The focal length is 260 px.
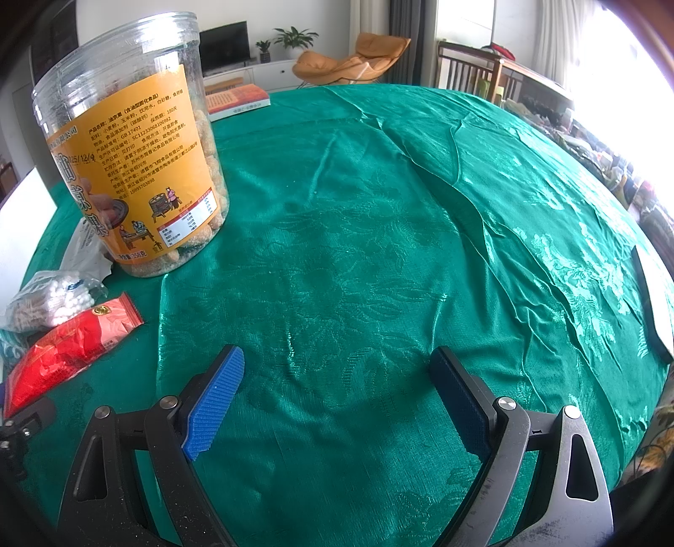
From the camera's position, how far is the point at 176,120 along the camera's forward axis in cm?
9.5

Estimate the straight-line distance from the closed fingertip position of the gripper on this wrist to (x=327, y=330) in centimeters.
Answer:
1.3

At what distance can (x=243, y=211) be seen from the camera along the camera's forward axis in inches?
7.06

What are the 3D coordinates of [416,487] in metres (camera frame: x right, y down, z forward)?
(0.034, 0.087, 0.077)

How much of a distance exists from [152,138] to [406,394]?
17.0 centimetres

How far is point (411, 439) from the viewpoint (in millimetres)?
90

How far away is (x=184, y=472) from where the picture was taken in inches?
1.61

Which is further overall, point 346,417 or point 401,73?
point 401,73

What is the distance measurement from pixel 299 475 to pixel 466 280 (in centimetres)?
13.4

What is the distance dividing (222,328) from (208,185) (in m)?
0.088

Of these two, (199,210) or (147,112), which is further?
(199,210)

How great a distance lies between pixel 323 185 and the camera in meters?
0.196

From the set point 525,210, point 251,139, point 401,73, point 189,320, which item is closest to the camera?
point 189,320

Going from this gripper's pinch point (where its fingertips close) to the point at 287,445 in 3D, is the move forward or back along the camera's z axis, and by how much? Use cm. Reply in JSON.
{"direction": "back", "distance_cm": 3.9}

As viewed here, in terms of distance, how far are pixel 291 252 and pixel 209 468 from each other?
127 mm

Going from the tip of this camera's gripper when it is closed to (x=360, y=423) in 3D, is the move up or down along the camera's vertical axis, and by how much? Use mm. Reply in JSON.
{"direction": "down", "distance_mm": 25}

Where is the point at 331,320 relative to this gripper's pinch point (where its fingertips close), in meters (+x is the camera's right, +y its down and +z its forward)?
(-0.002, -0.016, -0.003)

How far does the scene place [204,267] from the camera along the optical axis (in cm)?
14.8

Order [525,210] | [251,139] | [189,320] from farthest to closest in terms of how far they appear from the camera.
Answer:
[251,139]
[525,210]
[189,320]

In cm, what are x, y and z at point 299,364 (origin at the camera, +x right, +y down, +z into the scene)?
(-1.6, 4.0, 11.3)

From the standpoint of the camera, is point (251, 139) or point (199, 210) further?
point (251, 139)

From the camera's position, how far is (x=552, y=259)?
0.486ft

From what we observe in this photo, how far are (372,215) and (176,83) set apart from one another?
0.486ft

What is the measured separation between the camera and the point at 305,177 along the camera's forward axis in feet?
0.672

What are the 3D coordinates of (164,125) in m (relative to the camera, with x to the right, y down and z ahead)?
(-0.083, -0.075, 0.090)

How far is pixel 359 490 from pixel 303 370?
0.197 feet

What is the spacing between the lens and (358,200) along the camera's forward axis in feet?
0.602
